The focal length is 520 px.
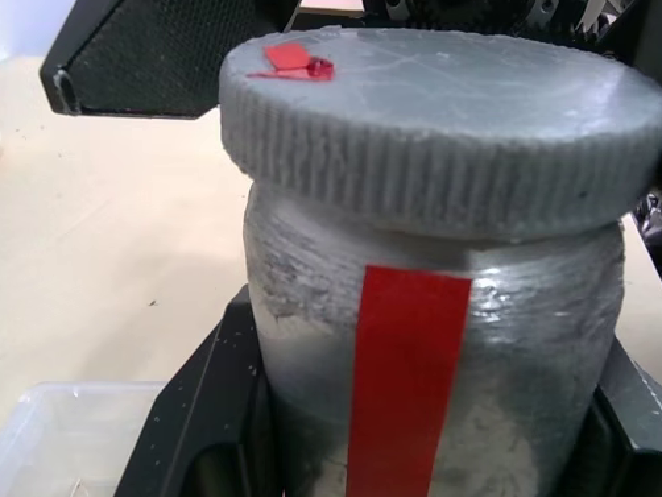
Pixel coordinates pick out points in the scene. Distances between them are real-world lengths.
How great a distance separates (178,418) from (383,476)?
0.082ft

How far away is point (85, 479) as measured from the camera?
0.21 metres

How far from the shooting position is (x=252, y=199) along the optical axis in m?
0.06

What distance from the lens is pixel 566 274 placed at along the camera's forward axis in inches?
2.11

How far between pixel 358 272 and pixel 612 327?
3.2 cm

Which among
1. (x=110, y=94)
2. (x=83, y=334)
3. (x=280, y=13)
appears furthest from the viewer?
(x=83, y=334)

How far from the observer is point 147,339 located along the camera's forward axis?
28.4cm

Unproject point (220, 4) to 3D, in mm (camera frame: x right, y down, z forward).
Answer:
(-18, -41, 88)

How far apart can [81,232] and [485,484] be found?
1.240ft

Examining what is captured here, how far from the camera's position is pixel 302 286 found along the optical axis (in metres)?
0.06

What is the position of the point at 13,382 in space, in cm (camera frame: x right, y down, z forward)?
(-15.4, 6.6, 25.9)

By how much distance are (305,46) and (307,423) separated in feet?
0.15

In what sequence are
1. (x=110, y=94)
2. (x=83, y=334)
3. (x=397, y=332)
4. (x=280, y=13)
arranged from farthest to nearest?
(x=83, y=334) > (x=280, y=13) > (x=110, y=94) > (x=397, y=332)

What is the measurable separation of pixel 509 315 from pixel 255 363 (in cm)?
3.3

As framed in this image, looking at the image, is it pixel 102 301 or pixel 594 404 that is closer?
pixel 594 404

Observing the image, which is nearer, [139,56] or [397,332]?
[397,332]

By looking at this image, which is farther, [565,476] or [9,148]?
[9,148]

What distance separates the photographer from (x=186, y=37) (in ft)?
0.28

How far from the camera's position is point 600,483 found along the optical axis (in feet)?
0.20

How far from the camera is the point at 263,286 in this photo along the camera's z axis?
0.199 ft

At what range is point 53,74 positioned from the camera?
6.8cm

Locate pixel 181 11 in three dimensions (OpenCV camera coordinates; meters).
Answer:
(-0.023, -0.037, 0.081)
